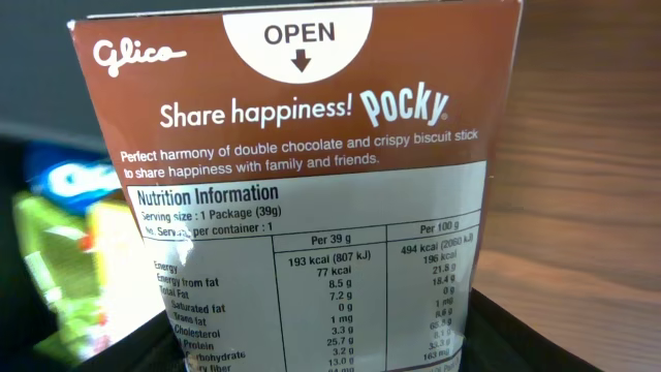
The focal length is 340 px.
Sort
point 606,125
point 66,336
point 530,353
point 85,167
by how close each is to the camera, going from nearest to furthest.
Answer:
1. point 530,353
2. point 606,125
3. point 85,167
4. point 66,336

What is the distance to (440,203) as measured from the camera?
62mm

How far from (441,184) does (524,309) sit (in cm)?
19.6

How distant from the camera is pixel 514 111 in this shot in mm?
195

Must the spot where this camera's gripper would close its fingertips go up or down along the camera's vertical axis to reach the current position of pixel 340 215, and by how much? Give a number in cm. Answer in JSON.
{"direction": "up", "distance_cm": 2.9}

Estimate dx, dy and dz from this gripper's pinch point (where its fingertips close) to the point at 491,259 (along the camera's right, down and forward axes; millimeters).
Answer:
(103, 12, 114)

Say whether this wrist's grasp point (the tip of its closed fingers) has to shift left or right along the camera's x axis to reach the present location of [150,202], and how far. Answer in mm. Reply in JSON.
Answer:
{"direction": "left", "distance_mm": 31}

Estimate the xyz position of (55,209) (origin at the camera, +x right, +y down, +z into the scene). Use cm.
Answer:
(-17.8, 1.6, 21.6)

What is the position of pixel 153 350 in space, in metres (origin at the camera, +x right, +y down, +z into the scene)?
(-0.033, 0.032, 0.063)

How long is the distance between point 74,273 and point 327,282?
0.236 metres

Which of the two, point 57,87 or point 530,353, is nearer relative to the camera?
point 530,353

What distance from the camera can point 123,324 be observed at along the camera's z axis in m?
0.228

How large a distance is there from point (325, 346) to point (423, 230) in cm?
3.0

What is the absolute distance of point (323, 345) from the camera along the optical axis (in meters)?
0.067

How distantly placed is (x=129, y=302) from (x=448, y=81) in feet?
0.812

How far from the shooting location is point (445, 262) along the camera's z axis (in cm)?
6.5

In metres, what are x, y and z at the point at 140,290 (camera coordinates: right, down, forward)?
(-0.124, 0.071, 0.222)

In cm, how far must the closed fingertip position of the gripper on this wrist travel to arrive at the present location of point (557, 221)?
17.3

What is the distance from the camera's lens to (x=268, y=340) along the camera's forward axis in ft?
0.215

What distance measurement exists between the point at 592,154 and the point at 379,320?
19.3cm

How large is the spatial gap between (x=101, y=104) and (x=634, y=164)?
249 millimetres

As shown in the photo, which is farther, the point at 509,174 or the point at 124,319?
the point at 124,319

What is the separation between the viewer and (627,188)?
190 millimetres

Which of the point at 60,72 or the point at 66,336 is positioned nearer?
the point at 60,72

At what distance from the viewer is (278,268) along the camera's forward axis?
6.2cm

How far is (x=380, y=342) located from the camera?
0.068m

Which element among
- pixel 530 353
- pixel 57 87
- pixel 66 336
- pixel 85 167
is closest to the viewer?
pixel 530 353
